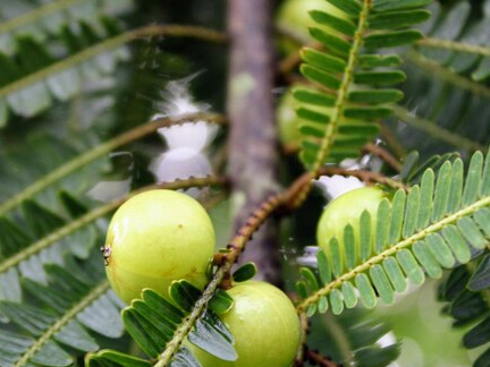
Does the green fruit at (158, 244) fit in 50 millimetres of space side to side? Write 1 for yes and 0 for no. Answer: 1
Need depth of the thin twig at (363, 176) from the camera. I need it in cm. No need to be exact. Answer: Approx. 28 centimetres
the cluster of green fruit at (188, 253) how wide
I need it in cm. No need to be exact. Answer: Approx. 5 centimetres
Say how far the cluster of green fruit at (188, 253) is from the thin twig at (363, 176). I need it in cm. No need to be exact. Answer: Approx. 6 centimetres
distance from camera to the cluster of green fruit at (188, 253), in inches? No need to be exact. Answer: Approx. 10 inches
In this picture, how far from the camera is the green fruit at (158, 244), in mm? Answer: Approx. 254 millimetres
